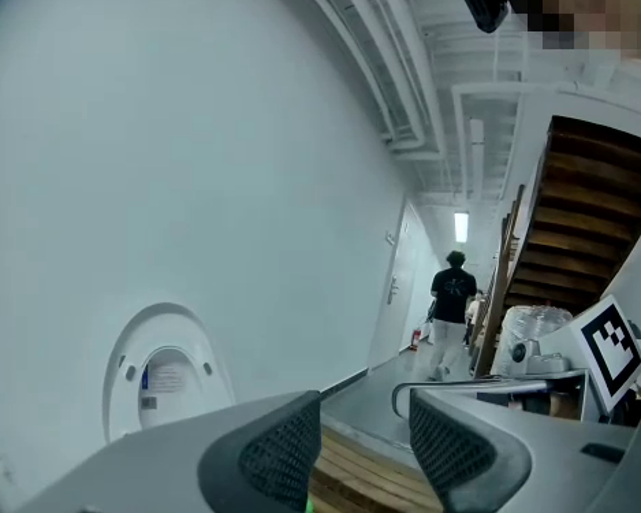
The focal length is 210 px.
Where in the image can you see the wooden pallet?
[371, 502]

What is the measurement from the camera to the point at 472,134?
1.332 metres

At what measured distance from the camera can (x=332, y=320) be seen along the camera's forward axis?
1.407 m

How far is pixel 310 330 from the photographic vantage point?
4.057 feet

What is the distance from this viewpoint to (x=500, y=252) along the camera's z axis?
7.046 ft

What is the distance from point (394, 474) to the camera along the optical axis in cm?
70.9

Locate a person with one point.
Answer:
(448, 304)

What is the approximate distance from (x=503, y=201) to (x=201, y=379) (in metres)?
3.154

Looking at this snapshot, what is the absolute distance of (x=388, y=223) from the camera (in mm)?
1960

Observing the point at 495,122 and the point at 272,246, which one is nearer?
the point at 272,246

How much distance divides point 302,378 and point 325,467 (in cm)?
55.0

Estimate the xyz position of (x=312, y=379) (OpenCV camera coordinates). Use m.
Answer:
(-0.083, 0.827, 1.266)

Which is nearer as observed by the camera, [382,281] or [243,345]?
[243,345]

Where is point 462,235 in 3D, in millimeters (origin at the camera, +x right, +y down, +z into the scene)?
(2364, -427, 3013)

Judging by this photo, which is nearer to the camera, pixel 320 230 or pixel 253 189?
pixel 253 189

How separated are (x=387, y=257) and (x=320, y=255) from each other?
3.325 feet

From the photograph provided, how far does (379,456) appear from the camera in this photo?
0.858 meters

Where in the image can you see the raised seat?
(163, 379)

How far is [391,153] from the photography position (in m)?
1.855

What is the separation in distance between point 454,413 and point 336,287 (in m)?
1.359
